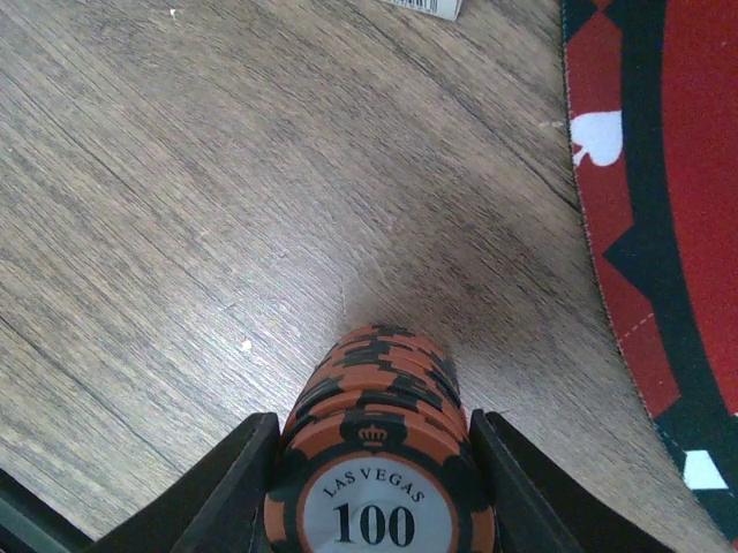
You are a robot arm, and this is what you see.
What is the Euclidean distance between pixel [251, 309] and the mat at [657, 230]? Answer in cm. The distance is about 11.1 cm.
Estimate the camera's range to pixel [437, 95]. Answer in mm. Roughly 116 mm.
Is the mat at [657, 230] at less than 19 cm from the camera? Yes.
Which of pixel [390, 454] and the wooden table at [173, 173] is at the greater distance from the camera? The wooden table at [173, 173], by depth.
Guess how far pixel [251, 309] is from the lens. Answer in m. It's about 0.131 m away.
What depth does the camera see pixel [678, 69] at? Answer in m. Around 0.107 m.
